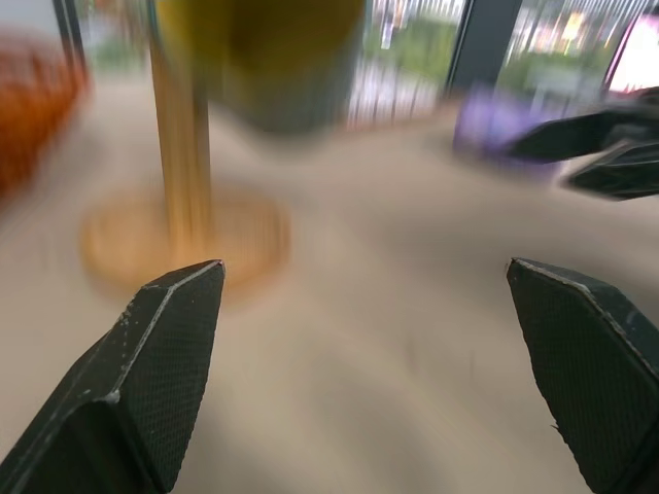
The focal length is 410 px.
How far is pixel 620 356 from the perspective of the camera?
0.06 meters

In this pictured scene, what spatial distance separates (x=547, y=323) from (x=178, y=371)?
0.240 feet

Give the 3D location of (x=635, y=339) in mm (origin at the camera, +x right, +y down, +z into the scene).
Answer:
(48, 14, 62)

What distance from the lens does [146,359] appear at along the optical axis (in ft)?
0.20

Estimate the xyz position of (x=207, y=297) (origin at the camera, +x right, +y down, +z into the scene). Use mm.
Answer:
(-27, 11, 91)

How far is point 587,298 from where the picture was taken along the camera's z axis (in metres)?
0.07

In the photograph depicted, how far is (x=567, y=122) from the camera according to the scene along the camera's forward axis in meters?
0.27

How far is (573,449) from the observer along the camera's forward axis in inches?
2.90

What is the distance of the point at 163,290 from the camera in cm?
7.3

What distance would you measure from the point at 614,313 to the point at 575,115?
0.804 ft

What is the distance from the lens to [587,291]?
0.07 m

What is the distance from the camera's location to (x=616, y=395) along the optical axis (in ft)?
0.21

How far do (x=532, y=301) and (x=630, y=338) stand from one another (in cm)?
2.7

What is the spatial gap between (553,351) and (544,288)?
0.51 inches

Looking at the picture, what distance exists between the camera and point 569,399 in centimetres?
7.4

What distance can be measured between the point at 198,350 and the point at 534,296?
0.239 ft

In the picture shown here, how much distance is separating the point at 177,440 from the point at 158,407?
0.036 feet

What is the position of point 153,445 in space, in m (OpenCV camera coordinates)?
(-0.027, 0.031, 0.062)
